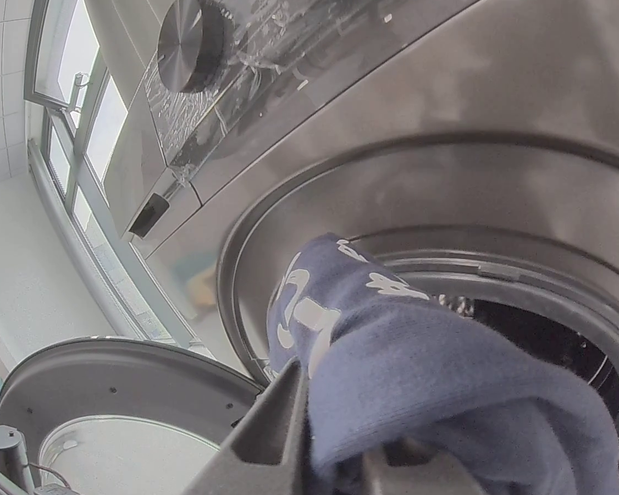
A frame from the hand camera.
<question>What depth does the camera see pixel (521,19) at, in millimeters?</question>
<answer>That's 64mm.</answer>
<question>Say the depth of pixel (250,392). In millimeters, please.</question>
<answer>The camera is 311mm from pixel (250,392).</answer>
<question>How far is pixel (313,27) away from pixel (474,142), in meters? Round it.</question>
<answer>Estimated: 0.08m.</answer>
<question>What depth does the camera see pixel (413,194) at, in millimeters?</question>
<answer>The depth is 132mm.</answer>
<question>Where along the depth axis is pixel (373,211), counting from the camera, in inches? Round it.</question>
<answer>Looks like 6in.</answer>
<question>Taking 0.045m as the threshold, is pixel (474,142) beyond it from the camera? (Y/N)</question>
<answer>Y</answer>
